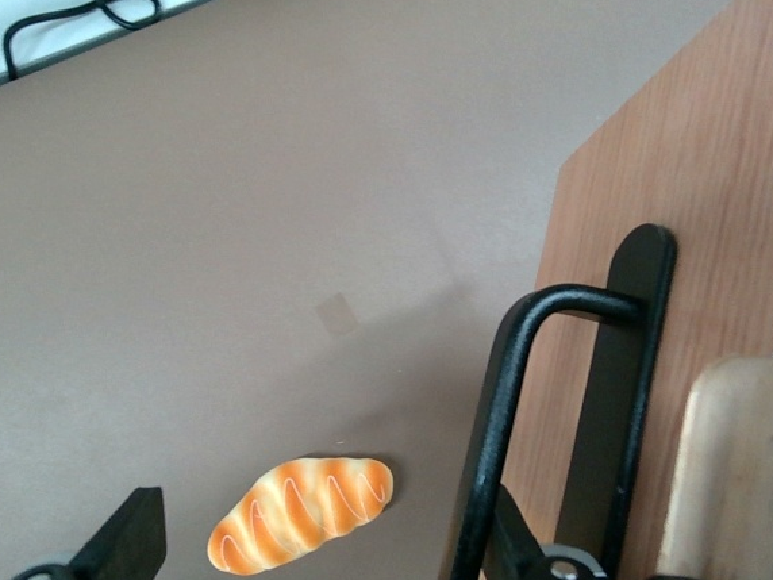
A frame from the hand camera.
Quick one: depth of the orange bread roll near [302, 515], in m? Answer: 0.345
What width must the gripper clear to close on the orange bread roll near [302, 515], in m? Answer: 0.058
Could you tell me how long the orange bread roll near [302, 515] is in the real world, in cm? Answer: 13.3
